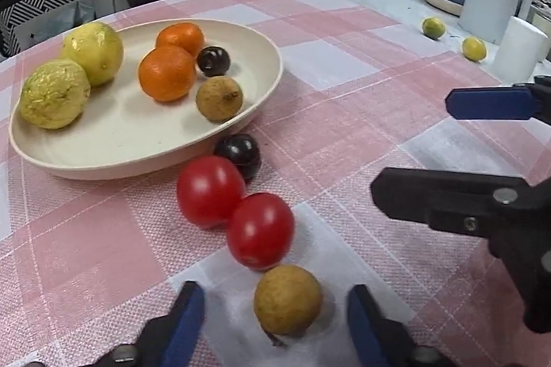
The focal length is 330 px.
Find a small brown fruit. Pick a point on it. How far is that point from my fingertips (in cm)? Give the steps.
Where the fingertips would meet: pixel (274, 291), depth ≈ 13.1 cm
Small brown fruit: pixel (219, 96), depth ≈ 18.1 cm
Forward = object depth − fingertip depth = 18.1 − 13.1 = 5.0 cm
Right of the fingertips ≈ -3.2 cm
Down from the fingertips ≈ -9.8 cm
Straight-line distance = √(forward² + right² + down²) = √(5.0² + (-3.2)² + (-9.8)²) = 11.5 cm
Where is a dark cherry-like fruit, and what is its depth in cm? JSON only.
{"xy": [213, 60], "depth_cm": 22.1}
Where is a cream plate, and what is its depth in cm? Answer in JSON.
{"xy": [124, 135], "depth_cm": 18.9}
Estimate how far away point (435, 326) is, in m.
0.123
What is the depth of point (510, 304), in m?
0.128
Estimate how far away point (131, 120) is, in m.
0.199
